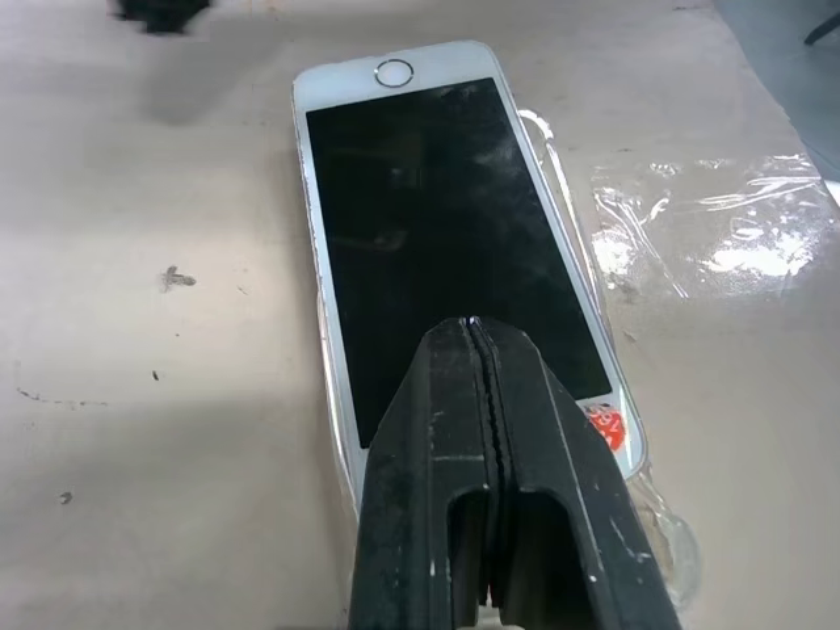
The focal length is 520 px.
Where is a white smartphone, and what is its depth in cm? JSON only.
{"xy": [436, 223], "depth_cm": 12.1}
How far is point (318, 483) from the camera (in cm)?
9.6
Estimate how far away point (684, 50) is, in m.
0.169
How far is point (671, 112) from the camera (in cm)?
15.4
